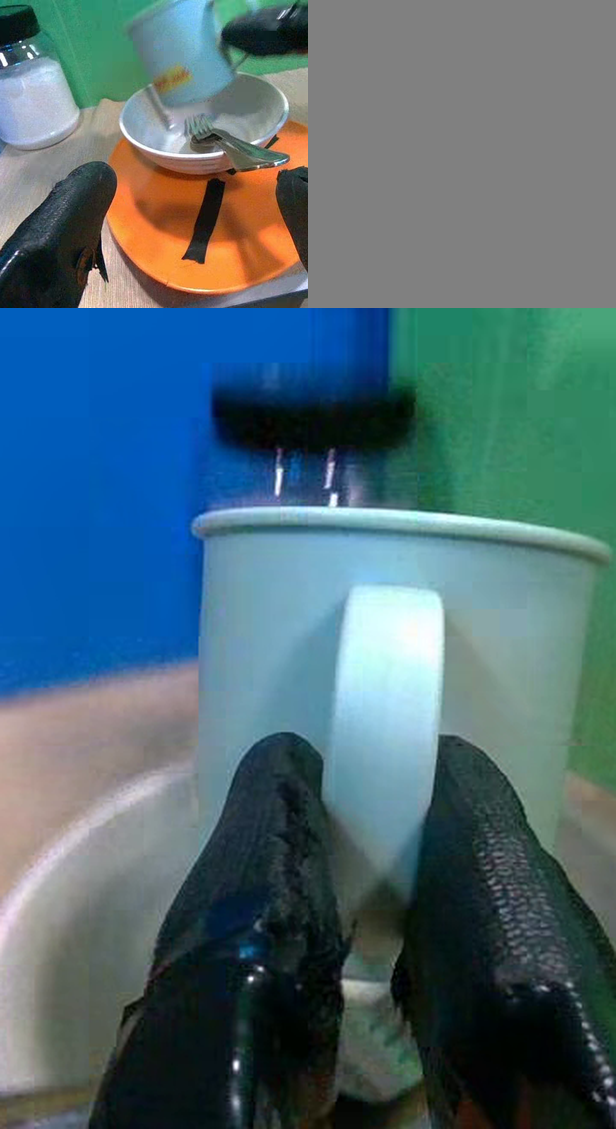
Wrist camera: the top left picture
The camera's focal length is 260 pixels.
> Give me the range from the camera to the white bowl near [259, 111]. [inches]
10.0 in.
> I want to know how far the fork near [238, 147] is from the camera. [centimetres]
18.1 cm.
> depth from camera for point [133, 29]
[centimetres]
20.6 cm.
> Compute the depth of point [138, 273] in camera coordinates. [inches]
7.9 in.
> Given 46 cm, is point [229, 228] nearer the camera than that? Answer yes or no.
Yes.
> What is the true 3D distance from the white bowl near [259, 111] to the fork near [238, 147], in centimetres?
9.6 cm.
